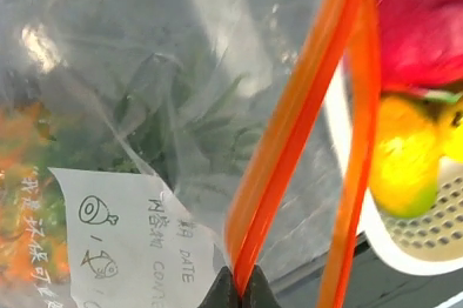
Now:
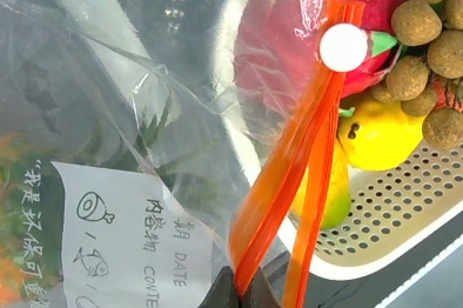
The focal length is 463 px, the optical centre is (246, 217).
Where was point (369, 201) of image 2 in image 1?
[455, 195]
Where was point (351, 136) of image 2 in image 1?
[454, 126]
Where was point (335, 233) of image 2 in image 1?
[415, 224]
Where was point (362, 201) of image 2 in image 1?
[447, 194]
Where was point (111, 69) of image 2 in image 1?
[210, 28]
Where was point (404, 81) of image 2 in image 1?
out of view
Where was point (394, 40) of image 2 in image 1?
out of view
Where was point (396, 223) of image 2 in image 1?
out of view
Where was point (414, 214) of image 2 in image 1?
out of view
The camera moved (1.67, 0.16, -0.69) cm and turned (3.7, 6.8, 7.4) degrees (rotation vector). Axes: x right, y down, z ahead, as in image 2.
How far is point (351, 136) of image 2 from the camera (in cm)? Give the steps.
Same point in image 1: (454, 126)
Lens distortion: small
With the camera's turn undone = (454, 126) rotated by (-3.7, -6.8, -7.4) degrees = (379, 139)
Parallax in x = 379 - 351 = 28 px
Pixels from centre = 379 - 246 = 133 px
Depth = (focal length * move right - pixels from centre * move ahead) / parallax = (463 * 1.67 - 133 * (-0.69)) / 28 = (773.21 - (-91.77)) / 28 = 864.98 / 28 = 30.9 cm
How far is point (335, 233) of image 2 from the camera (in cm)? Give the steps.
Same point in image 1: (415, 224)
Lens distortion: small
With the camera's turn undone = (415, 224) rotated by (-3.7, -6.8, -7.4) degrees = (357, 235)
Parallax in x = 357 - 335 = 22 px
Pixels from centre = 357 - 246 = 111 px
Depth = (focal length * move right - pixels from centre * move ahead) / parallax = (463 * 1.67 - 111 * (-0.69)) / 22 = (773.21 - (-76.59)) / 22 = 849.8 / 22 = 38.6 cm
